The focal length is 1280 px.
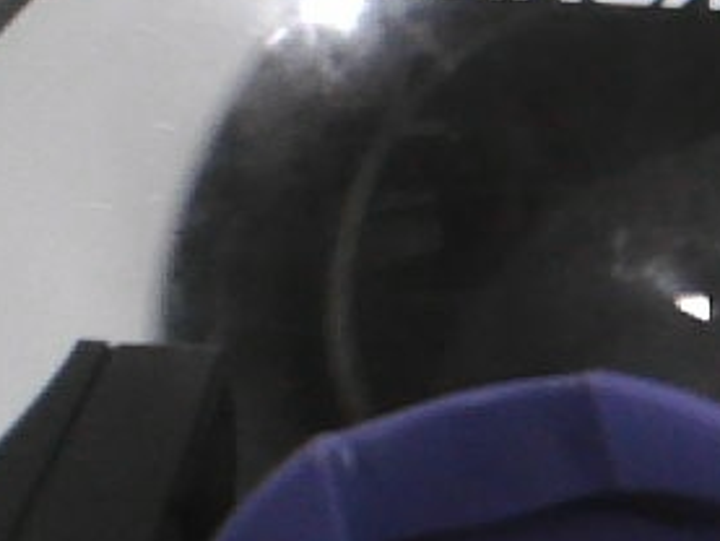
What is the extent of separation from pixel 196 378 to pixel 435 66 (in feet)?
0.32

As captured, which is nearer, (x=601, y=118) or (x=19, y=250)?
(x=601, y=118)

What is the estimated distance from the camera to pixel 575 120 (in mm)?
191

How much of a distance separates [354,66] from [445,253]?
33mm

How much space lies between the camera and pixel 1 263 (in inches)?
11.26

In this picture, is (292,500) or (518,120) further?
(518,120)

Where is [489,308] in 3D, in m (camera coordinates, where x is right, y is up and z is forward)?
(0.019, -0.006, 0.191)

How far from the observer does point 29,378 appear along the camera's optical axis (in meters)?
0.29

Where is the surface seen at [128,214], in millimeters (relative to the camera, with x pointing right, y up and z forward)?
(-48, 12, 278)

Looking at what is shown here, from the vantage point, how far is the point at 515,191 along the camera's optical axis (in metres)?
0.19

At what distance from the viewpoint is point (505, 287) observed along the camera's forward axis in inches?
7.51

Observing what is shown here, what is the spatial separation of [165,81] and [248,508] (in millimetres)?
180

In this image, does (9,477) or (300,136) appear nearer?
(9,477)

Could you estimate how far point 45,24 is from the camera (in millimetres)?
269

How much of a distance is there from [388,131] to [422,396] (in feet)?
0.13

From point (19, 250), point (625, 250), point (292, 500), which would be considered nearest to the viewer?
point (292, 500)

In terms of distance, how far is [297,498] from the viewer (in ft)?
0.31

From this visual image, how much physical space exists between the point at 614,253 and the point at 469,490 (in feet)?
0.33

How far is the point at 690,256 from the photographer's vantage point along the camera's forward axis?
0.19 m

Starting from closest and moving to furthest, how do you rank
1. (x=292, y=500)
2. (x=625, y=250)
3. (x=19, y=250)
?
(x=292, y=500)
(x=625, y=250)
(x=19, y=250)

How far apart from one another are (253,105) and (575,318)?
61 mm

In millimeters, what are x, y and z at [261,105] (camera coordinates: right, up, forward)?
(-15, 26, 203)

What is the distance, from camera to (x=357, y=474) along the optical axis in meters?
0.09
